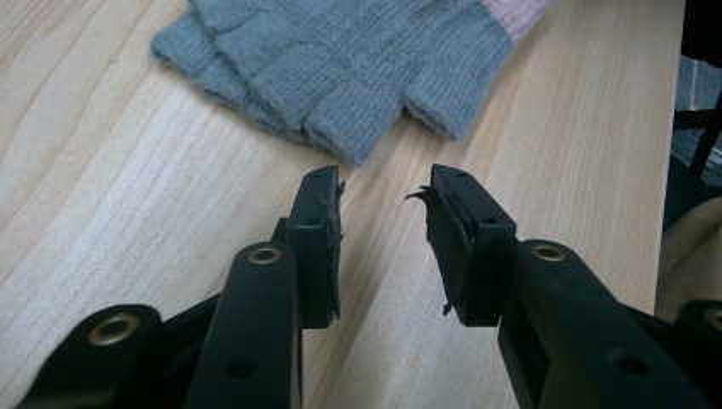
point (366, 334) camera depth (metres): 0.123
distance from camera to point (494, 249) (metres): 0.079
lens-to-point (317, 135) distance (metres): 0.138
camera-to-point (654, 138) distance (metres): 0.179
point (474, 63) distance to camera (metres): 0.155
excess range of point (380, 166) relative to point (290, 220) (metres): 0.065
